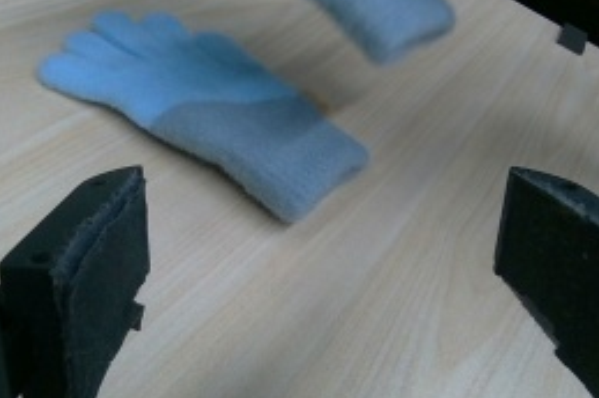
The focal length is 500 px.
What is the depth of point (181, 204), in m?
0.18
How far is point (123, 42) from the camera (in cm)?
22.1
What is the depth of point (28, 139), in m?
0.18
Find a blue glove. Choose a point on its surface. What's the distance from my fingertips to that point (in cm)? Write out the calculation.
Where the fingertips would meet: pixel (322, 200), depth ≈ 11.4 cm
Blue glove: pixel (179, 79), depth ≈ 20.8 cm
Forward = object depth − fingertip depth = 20.8 − 11.4 = 9.4 cm
Right of the fingertips ≈ -5.1 cm
Down from the fingertips ≈ -4.4 cm
Straight-line distance = √(forward² + right² + down²) = √(9.4² + (-5.1)² + (-4.4)²) = 11.6 cm
